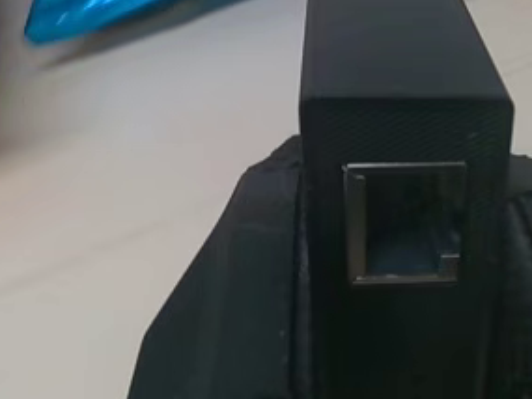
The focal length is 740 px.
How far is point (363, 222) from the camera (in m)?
0.070
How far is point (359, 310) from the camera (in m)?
0.074
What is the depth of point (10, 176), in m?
0.213
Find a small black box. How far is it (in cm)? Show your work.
Position in the image: (407, 109)
Endpoints: (307, 233), (499, 233)
Apparent span = 499 - 307 = 192 px
Physical span ≈ 1.8 cm
Depth = focal length × physical span / apparent span = 740 × 1.8 / 192 = 6.9 cm
